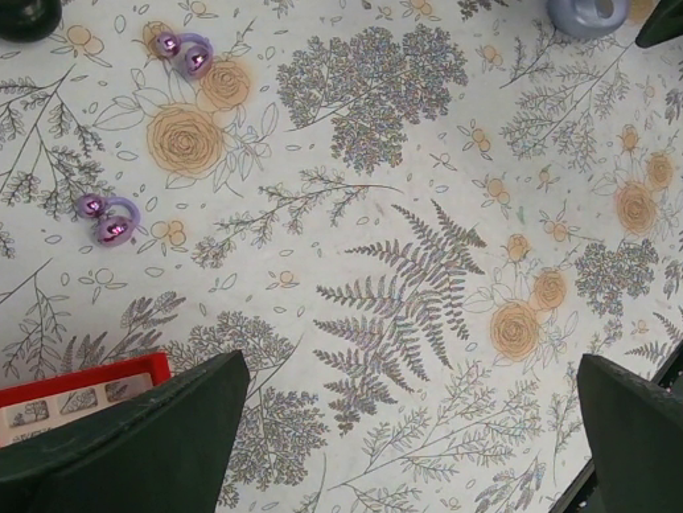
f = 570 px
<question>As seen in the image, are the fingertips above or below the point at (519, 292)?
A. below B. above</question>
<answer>A</answer>
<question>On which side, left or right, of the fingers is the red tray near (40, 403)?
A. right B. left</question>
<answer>B</answer>
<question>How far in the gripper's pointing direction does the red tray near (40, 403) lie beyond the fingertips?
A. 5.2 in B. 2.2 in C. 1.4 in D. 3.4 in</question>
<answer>B</answer>
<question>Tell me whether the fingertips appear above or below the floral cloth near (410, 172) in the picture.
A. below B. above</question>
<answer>A</answer>
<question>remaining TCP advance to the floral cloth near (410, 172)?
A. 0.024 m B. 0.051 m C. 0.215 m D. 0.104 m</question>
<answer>C</answer>
